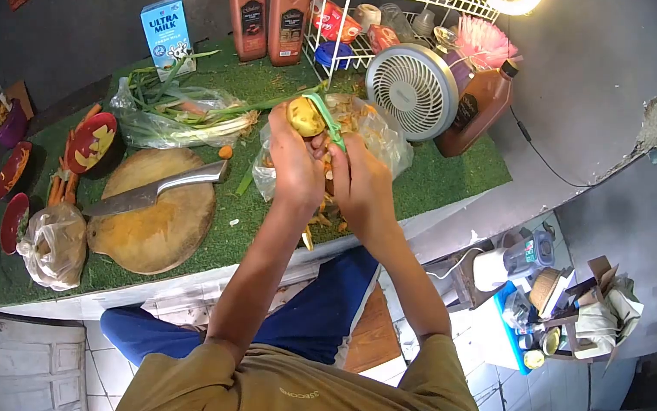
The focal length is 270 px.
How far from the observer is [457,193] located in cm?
51.6

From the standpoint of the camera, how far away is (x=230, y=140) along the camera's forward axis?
45.0 cm

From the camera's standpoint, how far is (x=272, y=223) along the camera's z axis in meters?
0.282

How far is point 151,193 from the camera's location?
375 millimetres

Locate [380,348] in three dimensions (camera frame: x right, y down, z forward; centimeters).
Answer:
(23.3, 62.9, 103.5)

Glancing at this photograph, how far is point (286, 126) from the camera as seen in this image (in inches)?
10.71

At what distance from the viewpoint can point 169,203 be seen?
0.386 m

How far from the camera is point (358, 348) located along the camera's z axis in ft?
3.432

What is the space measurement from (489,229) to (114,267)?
3.358ft

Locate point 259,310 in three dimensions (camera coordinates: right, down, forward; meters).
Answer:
(-0.088, 0.134, 0.314)

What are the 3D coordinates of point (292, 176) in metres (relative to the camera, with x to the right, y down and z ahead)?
(-0.038, -0.030, 0.273)

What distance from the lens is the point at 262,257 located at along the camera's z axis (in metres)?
0.288

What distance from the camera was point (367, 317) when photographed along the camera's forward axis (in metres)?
1.095

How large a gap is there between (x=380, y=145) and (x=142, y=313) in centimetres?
77.2

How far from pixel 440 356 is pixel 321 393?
0.572 feet

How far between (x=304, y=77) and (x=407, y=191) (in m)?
0.341

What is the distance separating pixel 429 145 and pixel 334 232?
0.301 meters
